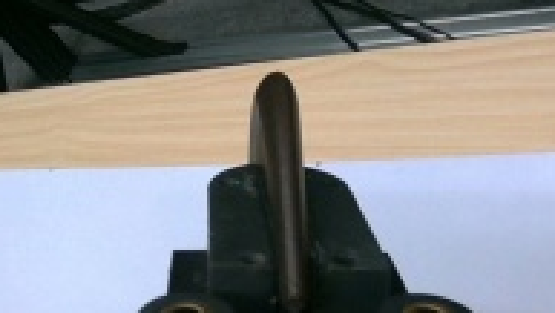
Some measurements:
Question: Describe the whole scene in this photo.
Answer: A long, smooth, dark brown object sticks up from a black gripper-like part at the bottom of the view. Behind it are a plain pale surface and a band of light wood grain. Along the top is a darker grey area with black cables or straps.

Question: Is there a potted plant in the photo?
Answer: No, there is no potted plant in view.

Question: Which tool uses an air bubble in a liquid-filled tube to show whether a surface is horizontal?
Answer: A spirit level uses an air bubble to show whether a surface is horizontal.

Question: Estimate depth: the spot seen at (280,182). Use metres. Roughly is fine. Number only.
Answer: 0.09

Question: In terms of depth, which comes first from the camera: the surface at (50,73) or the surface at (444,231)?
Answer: surface at (444,231)

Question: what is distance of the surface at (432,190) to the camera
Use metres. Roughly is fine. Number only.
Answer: 0.31

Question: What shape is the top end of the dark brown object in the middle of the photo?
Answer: Rounded, like a blunt tip

